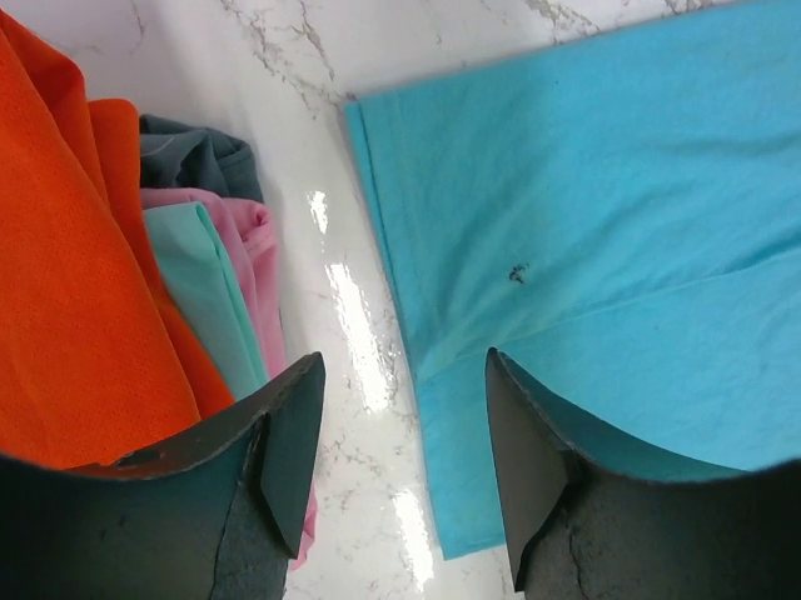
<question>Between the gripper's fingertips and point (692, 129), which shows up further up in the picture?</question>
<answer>In the picture, point (692, 129) appears further up.</answer>
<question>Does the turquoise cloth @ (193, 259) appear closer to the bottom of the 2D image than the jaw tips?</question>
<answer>No.</answer>
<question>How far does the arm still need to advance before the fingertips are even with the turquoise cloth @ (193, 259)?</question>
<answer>Approximately 45 millimetres.</answer>
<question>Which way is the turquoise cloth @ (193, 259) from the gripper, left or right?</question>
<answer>Easy: left.</answer>
